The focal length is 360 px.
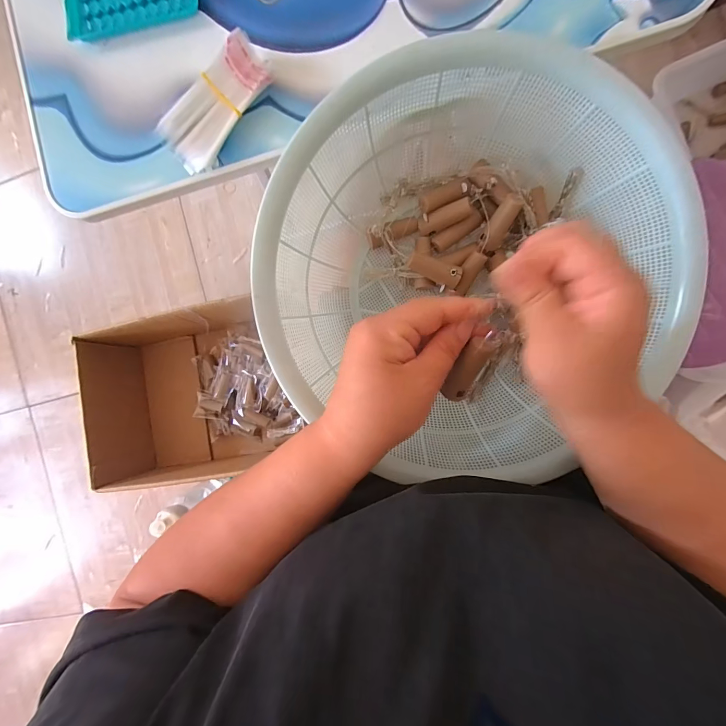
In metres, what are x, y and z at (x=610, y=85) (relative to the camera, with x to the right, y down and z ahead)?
(0.172, -0.193, 0.251)

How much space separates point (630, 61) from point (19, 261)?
156.0 centimetres

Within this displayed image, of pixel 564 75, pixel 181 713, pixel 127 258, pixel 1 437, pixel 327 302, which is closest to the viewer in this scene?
pixel 181 713

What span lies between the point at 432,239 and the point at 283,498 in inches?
10.65

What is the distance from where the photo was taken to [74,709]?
18.1 centimetres

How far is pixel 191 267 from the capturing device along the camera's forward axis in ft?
2.935

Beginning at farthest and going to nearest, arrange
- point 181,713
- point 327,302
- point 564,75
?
point 327,302 > point 564,75 > point 181,713

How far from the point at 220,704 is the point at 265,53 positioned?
1.453ft

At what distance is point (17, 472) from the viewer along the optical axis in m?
1.019

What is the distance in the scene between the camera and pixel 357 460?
219 millimetres

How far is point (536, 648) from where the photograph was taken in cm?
15.7

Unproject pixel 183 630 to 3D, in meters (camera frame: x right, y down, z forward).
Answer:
(-0.106, 0.158, 0.209)

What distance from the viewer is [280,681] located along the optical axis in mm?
152

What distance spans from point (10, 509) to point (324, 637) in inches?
54.14

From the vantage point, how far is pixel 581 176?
1.029 feet

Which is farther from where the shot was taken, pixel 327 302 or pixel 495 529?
pixel 327 302

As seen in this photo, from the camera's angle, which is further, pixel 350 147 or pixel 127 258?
pixel 127 258

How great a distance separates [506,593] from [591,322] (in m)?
0.144

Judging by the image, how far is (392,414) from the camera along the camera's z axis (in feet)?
0.684

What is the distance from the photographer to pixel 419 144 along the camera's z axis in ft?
1.069

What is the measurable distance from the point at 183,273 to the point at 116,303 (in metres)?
0.211

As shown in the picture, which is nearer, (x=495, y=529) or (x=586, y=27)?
(x=495, y=529)

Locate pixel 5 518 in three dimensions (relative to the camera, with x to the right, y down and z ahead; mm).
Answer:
(-1074, 466, 1062)
